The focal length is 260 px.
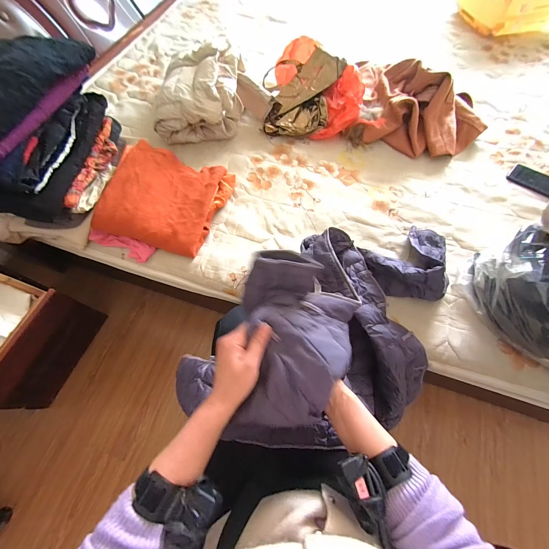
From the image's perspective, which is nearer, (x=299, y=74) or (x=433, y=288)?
(x=433, y=288)

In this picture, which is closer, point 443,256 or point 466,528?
point 466,528

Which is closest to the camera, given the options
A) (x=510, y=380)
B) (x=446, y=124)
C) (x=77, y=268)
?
(x=510, y=380)

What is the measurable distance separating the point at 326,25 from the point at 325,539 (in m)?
1.862

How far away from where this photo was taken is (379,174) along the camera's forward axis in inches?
31.55

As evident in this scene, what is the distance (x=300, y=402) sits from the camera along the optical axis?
0.333 metres

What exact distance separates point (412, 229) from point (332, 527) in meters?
0.638

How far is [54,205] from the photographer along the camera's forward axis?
0.594 meters

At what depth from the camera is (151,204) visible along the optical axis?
674mm

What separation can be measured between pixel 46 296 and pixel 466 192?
1.144 m

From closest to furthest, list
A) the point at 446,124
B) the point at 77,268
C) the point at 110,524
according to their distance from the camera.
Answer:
the point at 110,524 → the point at 446,124 → the point at 77,268

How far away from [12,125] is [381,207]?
85.3 cm

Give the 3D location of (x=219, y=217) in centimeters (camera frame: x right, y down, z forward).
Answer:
(-16.0, -16.5, 73.6)

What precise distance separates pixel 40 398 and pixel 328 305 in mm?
1104

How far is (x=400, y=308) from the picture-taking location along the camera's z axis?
1.989ft

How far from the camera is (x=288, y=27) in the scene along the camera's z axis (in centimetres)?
127.9

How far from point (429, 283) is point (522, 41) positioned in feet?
4.360

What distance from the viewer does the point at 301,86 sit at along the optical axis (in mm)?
868

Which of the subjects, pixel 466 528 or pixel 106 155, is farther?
pixel 106 155

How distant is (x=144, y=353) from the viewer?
40.38 inches

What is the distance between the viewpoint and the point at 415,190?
75.7 centimetres

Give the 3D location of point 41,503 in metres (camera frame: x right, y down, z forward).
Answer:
(-0.759, 0.746, 0.832)

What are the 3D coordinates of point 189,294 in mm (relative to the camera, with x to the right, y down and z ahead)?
(-357, 85, 1075)
